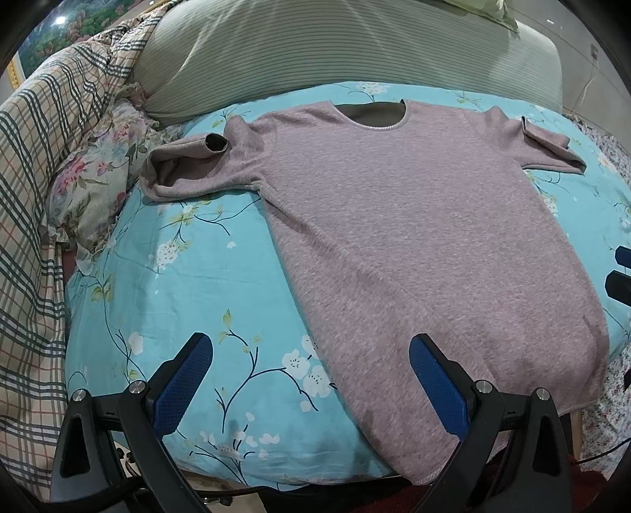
Input: Range to the floral turquoise bed seen at [189, 276]? I need it in millimeters. Answer in a sentence.
Output: Its depth is about 284 mm.
Input: What depth does the camera see the surface at [274, 326] at? I need it in millimeters. Tell me briefly.
Output: Close to 231 mm.
Input: Depth of the surface at [230, 321] from the viewer? I need it in millimeters. Tell me briefly.
Output: Looks like 241 mm.
